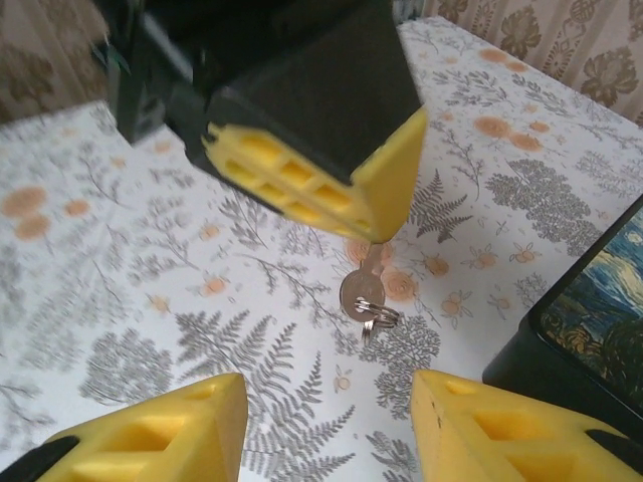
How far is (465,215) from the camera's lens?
0.36 metres

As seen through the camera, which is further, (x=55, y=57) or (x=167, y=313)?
(x=55, y=57)

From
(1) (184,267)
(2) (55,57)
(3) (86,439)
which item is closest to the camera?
(3) (86,439)

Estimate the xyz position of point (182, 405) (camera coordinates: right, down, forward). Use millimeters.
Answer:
(-27, 31, 73)

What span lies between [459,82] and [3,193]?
1.753 feet

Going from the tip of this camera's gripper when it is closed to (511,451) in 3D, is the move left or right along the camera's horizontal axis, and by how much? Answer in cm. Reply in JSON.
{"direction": "right", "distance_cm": 2.7}

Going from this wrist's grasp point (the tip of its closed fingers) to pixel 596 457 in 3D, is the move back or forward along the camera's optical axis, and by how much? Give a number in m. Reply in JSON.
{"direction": "back", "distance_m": 0.037}

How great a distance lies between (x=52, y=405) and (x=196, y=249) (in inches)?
5.76

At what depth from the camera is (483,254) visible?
33.5 cm

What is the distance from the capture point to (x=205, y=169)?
12.5 centimetres

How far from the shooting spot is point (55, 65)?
494mm

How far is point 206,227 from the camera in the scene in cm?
35.2

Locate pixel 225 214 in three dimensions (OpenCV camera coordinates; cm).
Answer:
(-9.1, -2.4, 36.2)

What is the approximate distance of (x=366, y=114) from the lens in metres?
0.10

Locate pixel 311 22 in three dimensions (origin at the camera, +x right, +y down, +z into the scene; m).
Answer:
(-0.003, -0.056, 0.100)

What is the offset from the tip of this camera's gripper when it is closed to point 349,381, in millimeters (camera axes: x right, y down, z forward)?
(16, 60, 173)

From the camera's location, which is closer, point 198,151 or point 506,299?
point 198,151

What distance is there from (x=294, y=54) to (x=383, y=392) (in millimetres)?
228

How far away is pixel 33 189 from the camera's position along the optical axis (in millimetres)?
381

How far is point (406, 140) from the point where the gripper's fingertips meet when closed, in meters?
0.07

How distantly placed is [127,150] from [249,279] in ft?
0.74

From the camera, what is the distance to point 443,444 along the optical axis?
71 mm

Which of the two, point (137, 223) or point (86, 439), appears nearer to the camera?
point (86, 439)

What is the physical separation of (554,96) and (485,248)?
0.29 metres

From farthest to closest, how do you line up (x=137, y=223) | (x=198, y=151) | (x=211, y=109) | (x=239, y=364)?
(x=137, y=223) → (x=239, y=364) → (x=198, y=151) → (x=211, y=109)

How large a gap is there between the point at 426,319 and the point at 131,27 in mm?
262

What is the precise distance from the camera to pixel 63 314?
29.6 centimetres
